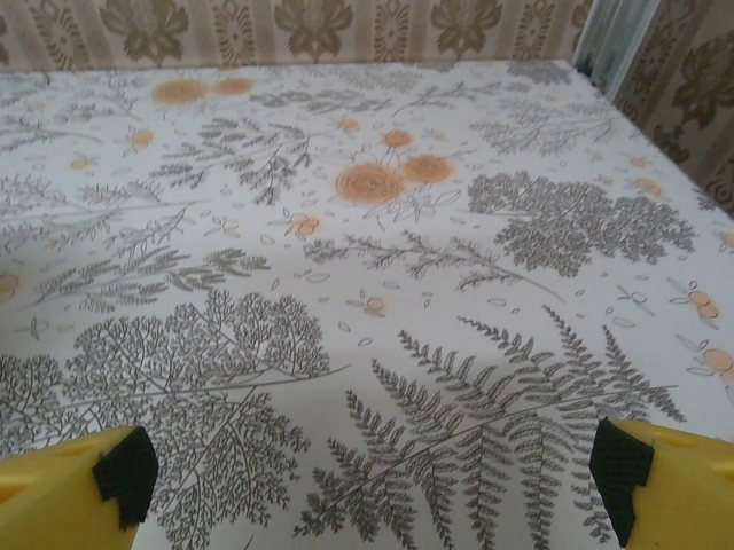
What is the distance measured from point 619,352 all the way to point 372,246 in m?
0.13

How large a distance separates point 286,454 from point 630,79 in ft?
1.52

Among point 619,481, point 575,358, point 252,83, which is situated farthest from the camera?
point 252,83

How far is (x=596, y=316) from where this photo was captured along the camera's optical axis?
0.700 feet

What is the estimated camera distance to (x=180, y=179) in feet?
0.88

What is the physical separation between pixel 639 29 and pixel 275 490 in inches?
18.80

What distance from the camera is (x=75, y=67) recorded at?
378mm

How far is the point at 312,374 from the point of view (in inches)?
7.34

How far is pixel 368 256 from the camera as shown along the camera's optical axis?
0.23 meters

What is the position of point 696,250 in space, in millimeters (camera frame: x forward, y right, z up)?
(246, 182, 14)

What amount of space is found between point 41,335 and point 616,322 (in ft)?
0.85

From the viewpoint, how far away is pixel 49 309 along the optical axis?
20.2cm

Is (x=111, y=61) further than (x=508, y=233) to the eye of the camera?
Yes

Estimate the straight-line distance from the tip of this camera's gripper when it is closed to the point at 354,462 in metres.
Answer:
0.08

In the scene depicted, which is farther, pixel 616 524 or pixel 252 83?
pixel 252 83

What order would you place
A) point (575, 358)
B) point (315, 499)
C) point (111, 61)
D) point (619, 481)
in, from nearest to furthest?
point (619, 481), point (315, 499), point (575, 358), point (111, 61)

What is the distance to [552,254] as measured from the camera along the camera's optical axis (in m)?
0.24

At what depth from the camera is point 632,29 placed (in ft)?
1.33

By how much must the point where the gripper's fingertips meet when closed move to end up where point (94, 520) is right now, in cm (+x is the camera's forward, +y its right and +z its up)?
(-1.9, -4.7, -0.6)

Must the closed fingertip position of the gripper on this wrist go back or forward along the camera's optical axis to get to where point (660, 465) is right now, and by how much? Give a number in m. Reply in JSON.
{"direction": "back", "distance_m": 0.020}

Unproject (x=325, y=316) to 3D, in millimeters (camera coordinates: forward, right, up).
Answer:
(207, -21, -19)

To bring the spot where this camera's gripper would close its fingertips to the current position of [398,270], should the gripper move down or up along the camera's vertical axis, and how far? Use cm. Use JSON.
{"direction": "up", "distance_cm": 3.7}

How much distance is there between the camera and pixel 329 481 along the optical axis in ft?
0.52

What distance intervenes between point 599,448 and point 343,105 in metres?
0.30

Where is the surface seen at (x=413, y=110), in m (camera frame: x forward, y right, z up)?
(0.336, 0.032, 0.123)

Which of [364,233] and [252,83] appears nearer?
[364,233]

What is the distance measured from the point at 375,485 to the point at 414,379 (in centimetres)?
4.5
